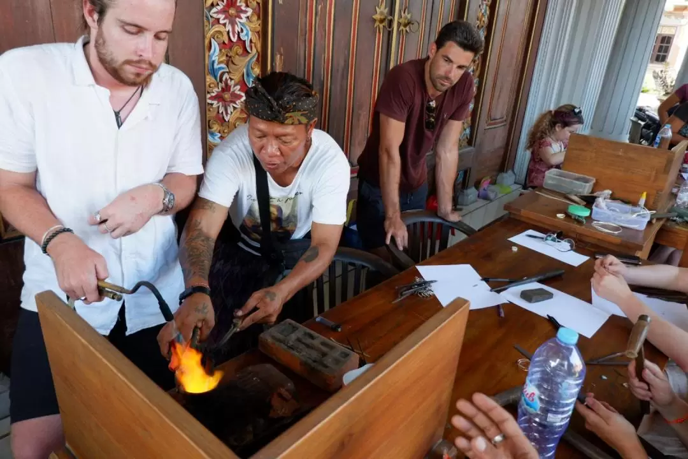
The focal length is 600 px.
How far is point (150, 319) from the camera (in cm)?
159.1
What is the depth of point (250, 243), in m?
1.848
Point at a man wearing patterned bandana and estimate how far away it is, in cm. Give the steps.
Position in the image: (237, 198)
Edges: (209, 340), (311, 87)
Span in the image = sqrt((311 - 209)^2 + (340 - 87)^2) = 273 px
True span: about 78.1 cm
Depth = focal length * true span / span in the image = 600 * 78.1 / 273 = 171.6 cm
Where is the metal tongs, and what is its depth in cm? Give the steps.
Position in the image: (411, 289)
Edges: (392, 301), (436, 280)
Span in the image = sqrt((436 - 392)^2 + (301 - 280)^2) = 49 px
True span: about 13.9 cm
Depth = focal length * true span / span in the image = 600 * 13.9 / 49 = 170.2 cm
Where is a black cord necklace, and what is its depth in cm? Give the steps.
Position in the image: (122, 108)
Edges: (117, 128), (139, 86)
Span in the image = sqrt((139 - 117)^2 + (128 - 86)^2) = 47 px
True span: about 11.2 cm
Depth = focal length * true span / span in the image = 600 * 11.2 / 47 = 143.0 cm
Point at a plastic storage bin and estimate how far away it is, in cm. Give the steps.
Position in the image: (622, 215)
Edges: (592, 210), (650, 219)
Span in the image = sqrt((650 - 592)^2 + (219 - 210)^2) = 59 px
True span: about 22.5 cm
Depth = focal length * true span / span in the image = 600 * 22.5 / 59 = 228.8 cm
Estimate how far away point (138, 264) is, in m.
1.519
